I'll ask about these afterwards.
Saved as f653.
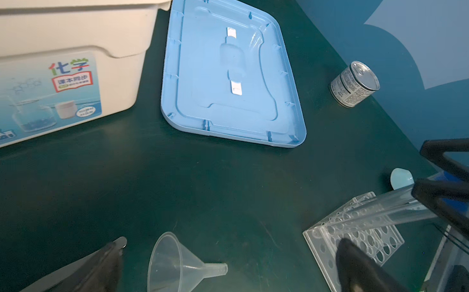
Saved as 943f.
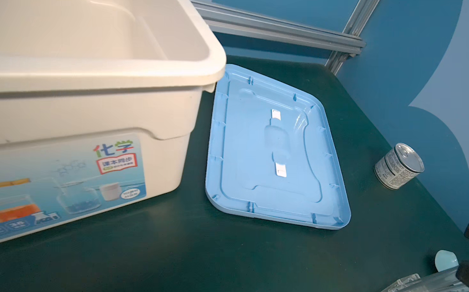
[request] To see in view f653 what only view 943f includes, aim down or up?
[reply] up
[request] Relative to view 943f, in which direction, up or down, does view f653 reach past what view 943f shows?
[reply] down
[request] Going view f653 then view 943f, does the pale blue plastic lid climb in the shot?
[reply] no
